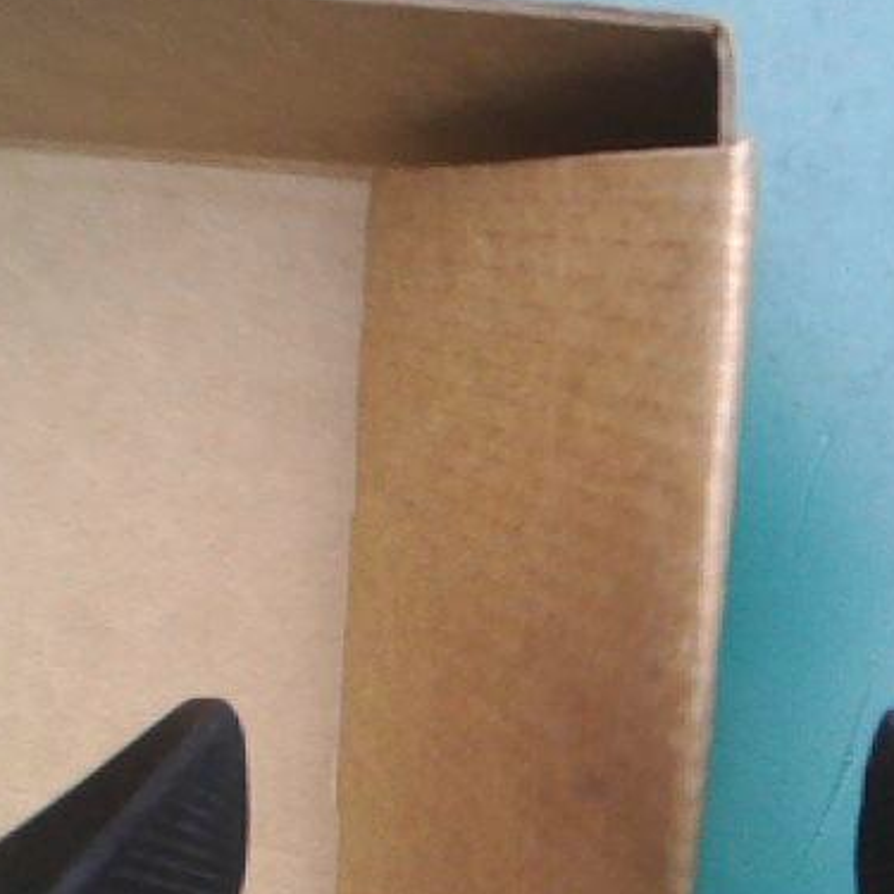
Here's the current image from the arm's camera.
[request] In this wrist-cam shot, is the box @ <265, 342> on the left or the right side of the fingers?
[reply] Left
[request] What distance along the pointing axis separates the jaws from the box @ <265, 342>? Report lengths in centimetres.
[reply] Around 13.2 centimetres
